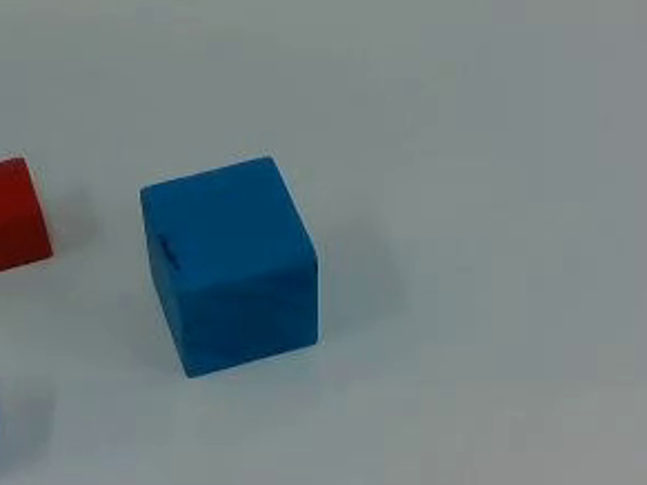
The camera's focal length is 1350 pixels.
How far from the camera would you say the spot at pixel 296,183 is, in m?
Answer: Roughly 0.533 m from the viewpoint.
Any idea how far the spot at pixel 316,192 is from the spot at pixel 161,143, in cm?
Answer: Roughly 6.9 cm.
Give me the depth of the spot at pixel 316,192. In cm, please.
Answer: It's roughly 52.9 cm from the lens.
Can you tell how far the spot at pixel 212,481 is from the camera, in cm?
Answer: Roughly 44.2 cm.
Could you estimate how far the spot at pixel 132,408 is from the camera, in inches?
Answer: The spot at pixel 132,408 sits about 18.2 in away.
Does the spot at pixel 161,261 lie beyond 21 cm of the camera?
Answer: Yes
